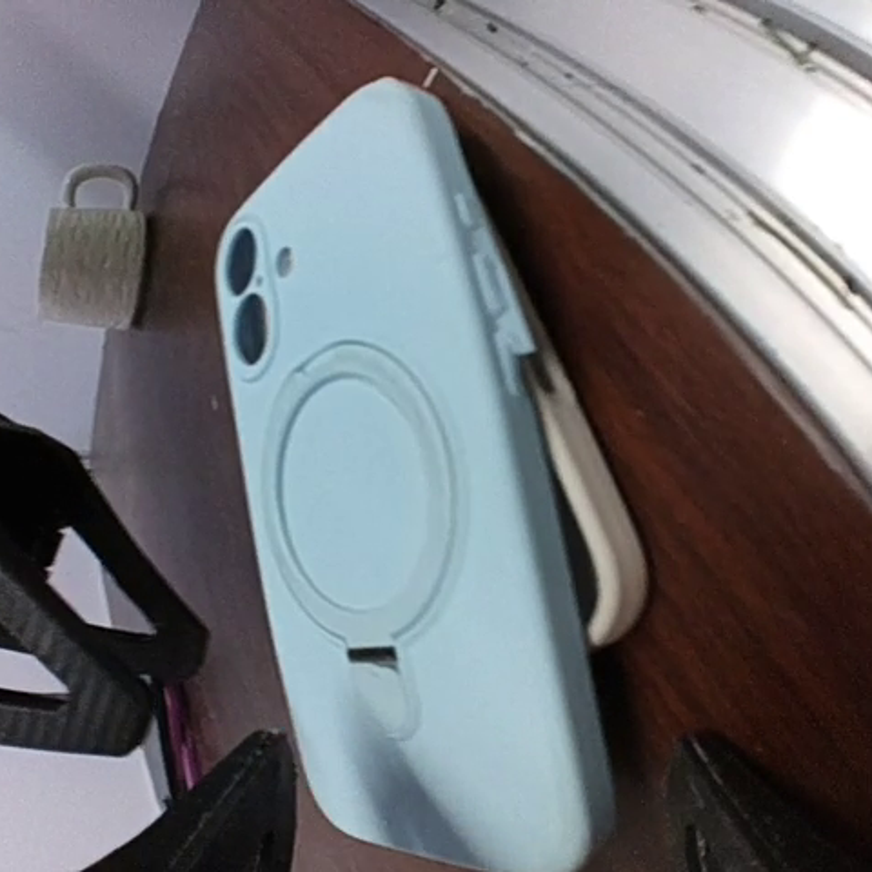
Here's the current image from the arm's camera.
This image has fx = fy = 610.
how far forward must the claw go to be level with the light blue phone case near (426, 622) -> About 1.4 cm.
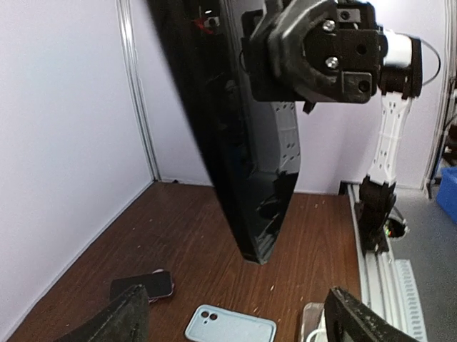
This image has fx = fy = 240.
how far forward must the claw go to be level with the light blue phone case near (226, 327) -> About 16.9 cm.
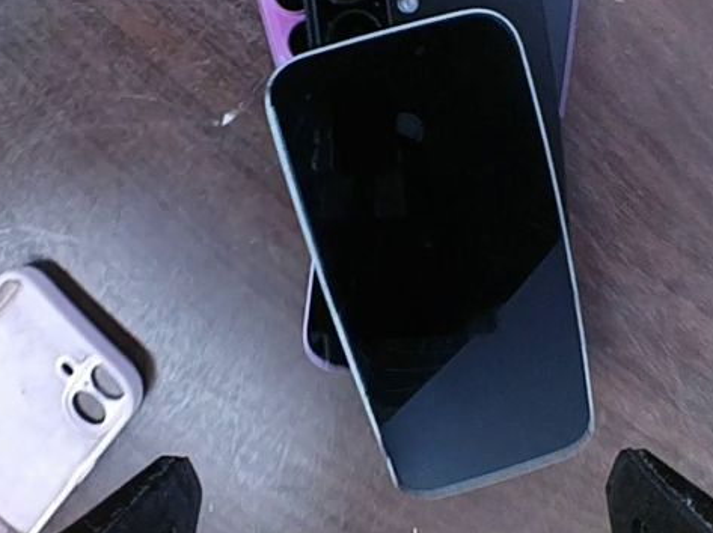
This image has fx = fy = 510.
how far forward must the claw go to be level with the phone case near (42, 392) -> About 6.5 cm.
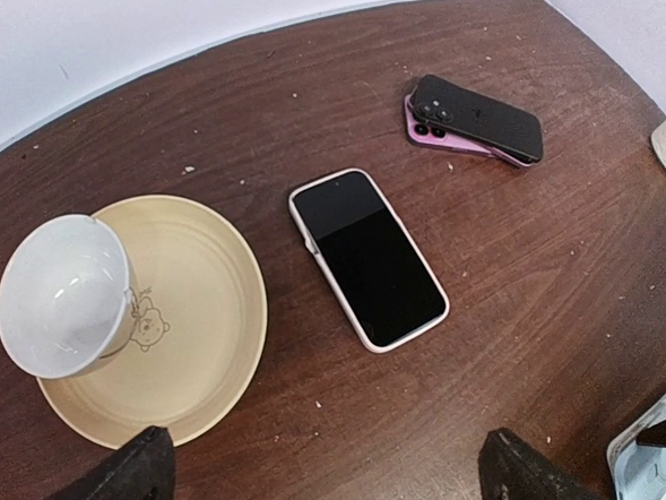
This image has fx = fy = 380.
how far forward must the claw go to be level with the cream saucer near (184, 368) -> About 14.1 cm.
